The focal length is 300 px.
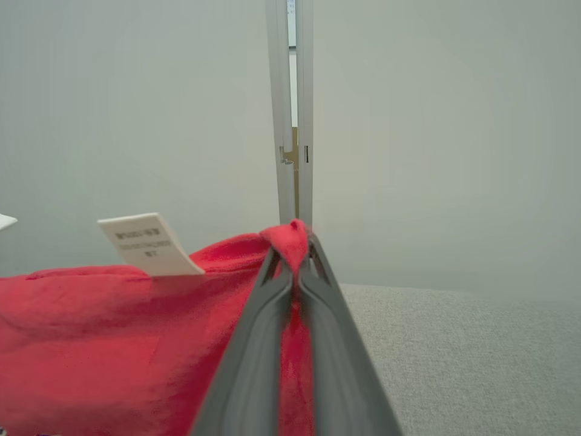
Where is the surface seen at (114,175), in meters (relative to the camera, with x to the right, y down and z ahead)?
(-0.428, -0.104, 0.714)

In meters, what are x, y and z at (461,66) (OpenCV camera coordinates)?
(0.293, -0.259, 0.507)

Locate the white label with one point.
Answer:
(149,243)

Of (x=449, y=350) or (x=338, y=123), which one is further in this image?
(x=338, y=123)

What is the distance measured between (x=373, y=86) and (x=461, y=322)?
416 mm

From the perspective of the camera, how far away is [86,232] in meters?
0.801

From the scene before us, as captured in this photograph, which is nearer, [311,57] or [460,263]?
[311,57]

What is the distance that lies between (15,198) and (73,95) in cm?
38.4

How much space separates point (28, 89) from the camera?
2.155 feet

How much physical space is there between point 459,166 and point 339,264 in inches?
12.73

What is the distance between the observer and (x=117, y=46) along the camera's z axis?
0.590 metres

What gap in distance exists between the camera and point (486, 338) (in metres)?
0.326

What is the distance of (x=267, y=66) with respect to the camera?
563 mm

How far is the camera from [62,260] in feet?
2.826

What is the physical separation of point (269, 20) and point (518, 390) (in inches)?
24.81

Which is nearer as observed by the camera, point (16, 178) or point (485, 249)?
point (485, 249)

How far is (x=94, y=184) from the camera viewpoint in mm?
734

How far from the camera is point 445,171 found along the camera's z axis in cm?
58.2
